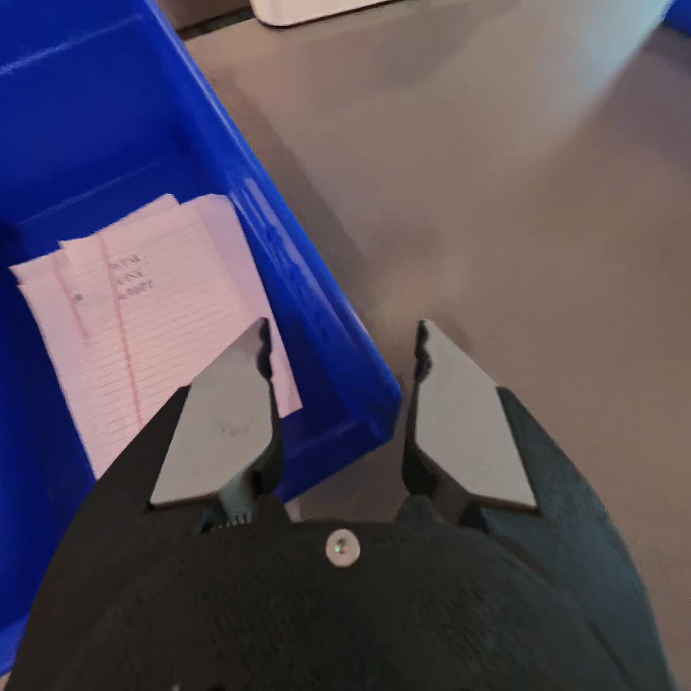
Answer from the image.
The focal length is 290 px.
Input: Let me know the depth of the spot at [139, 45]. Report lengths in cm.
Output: 18.8
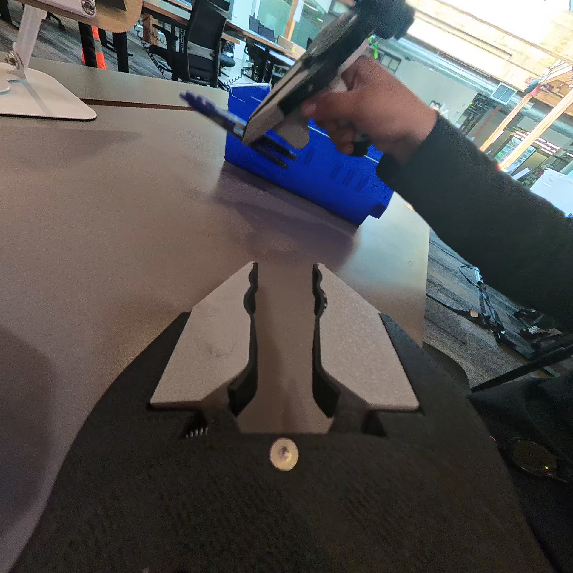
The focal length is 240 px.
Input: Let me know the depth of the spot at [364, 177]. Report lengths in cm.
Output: 37.1
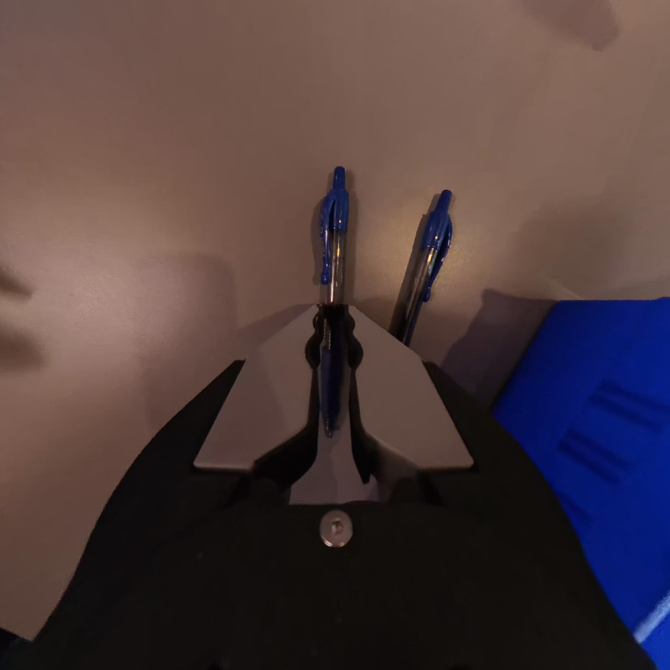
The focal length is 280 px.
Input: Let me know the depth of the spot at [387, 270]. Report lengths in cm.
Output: 15.3
